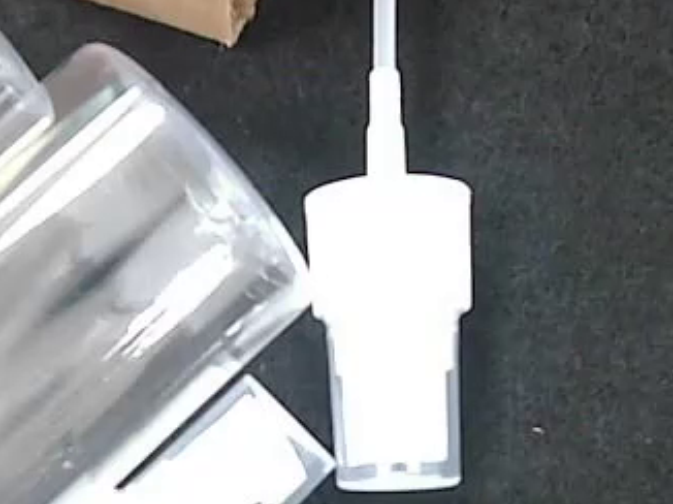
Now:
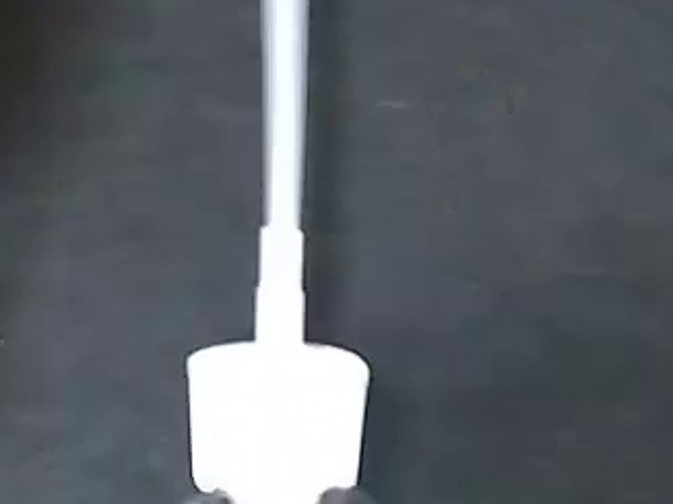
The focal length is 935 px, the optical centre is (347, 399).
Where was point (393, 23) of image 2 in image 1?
out of view
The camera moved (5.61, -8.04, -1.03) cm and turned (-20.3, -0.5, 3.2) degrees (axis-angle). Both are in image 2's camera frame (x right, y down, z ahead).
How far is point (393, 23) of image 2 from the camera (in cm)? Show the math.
Same point in image 1: out of view, so can't triangulate
Depth ≈ 12.2 cm
